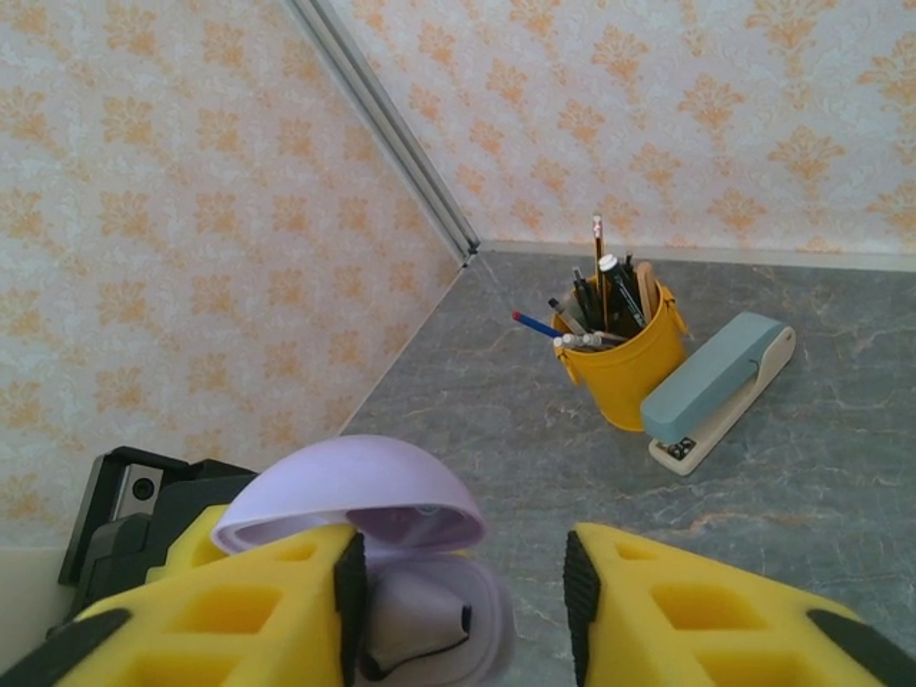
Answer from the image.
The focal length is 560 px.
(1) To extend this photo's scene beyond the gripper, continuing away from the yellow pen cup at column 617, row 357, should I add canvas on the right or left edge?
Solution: Left
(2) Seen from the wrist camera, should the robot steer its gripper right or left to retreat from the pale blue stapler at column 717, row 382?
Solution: Left
